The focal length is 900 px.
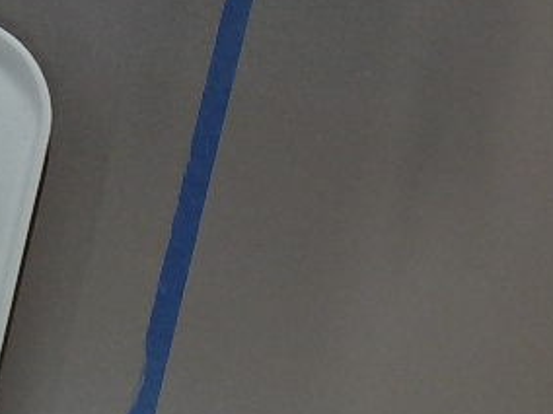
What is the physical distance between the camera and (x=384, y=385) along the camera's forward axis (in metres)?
0.343

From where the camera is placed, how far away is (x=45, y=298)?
0.325m

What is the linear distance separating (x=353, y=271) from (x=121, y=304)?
3.47 inches

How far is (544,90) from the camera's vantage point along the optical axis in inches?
13.92

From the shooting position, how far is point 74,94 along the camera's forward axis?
0.328 m

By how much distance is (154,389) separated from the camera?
33.1cm

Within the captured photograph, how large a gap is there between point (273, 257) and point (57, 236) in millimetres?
81

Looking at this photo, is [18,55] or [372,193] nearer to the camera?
[18,55]

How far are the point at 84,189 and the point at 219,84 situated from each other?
0.208 ft

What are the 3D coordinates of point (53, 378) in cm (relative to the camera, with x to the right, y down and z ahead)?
(-8.3, 6.3, 32.5)

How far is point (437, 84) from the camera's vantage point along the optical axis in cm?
34.8

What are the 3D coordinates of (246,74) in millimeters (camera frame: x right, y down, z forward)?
(-12, -49, 338)

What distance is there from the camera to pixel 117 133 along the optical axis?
0.330 meters

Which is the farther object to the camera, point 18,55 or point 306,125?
point 306,125

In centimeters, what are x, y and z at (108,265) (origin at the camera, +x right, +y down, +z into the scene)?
(-6.3, 2.2, 32.9)

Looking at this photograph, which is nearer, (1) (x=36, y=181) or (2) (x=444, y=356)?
(1) (x=36, y=181)

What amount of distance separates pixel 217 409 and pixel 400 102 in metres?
0.135

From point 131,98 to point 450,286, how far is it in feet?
0.460

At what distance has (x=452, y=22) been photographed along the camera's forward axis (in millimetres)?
349

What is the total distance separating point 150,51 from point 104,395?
0.129m

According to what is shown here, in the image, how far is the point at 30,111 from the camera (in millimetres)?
323
